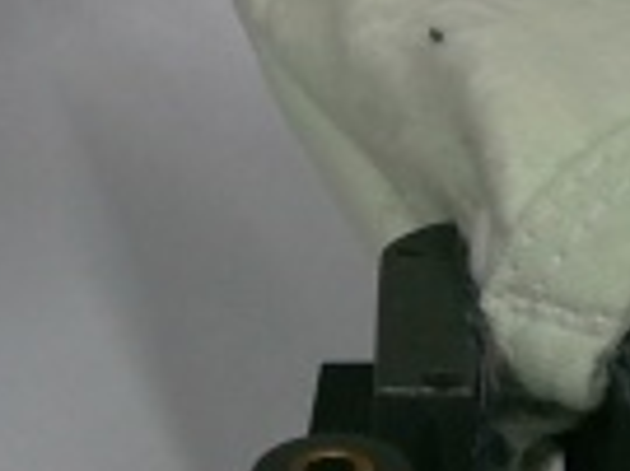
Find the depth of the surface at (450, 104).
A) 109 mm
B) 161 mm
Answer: A) 109 mm
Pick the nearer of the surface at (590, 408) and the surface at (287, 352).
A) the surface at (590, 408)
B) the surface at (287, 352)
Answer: A) the surface at (590, 408)
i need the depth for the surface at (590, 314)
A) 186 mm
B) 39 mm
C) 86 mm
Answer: C) 86 mm
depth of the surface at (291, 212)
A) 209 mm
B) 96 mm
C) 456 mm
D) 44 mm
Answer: A) 209 mm
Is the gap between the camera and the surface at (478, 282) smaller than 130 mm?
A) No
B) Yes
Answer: B) Yes
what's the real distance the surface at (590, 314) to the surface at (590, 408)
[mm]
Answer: 8 mm.
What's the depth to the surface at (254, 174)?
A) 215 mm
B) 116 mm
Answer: A) 215 mm
